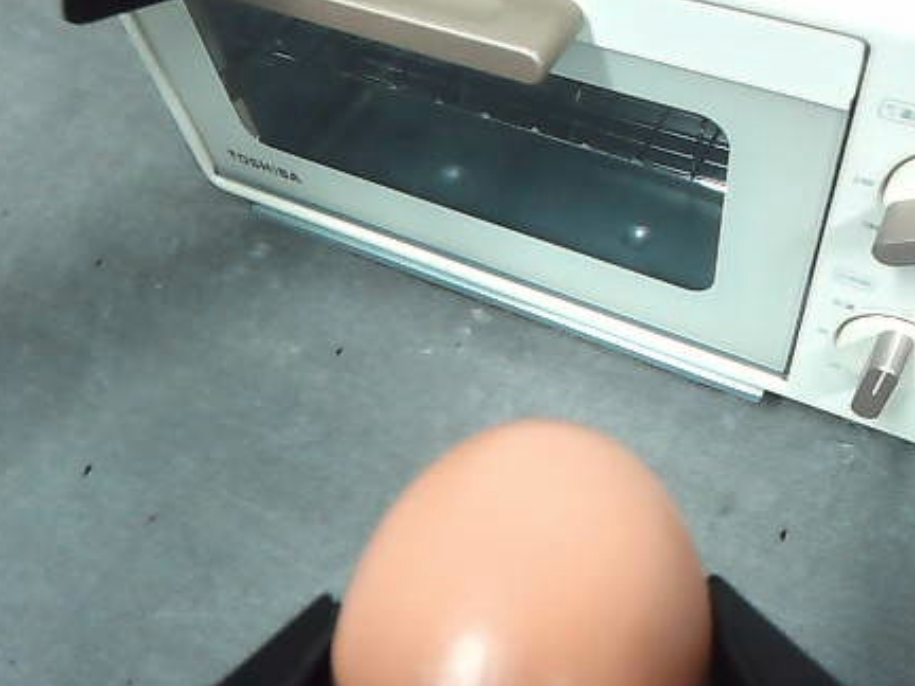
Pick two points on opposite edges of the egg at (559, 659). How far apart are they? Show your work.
Real size ≈ 3.9 cm
Opposite edges: (331, 659), (708, 659)
Apparent size = 708 - 331 = 377 px
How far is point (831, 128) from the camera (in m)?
0.268
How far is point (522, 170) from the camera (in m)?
0.432
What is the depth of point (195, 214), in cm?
50.5
